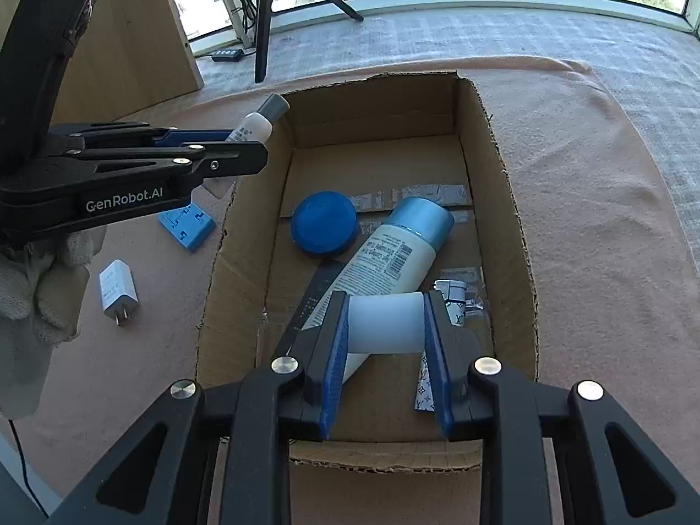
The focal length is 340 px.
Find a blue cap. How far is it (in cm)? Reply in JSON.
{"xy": [418, 215], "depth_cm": 21.9}
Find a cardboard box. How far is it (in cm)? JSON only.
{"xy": [378, 140], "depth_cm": 29.9}
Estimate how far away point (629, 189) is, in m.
0.238
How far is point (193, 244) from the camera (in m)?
0.265
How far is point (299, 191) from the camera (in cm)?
27.9
